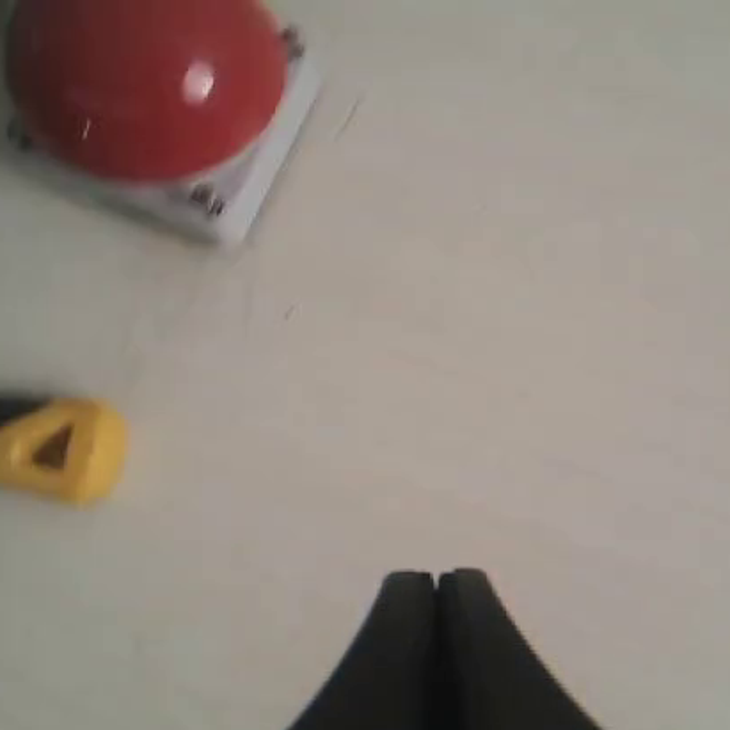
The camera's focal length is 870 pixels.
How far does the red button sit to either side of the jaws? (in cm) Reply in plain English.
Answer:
8.7 cm left or so.
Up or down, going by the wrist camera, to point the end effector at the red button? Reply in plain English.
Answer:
Shift up.
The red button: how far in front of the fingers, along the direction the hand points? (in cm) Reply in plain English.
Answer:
18.0 cm forward.
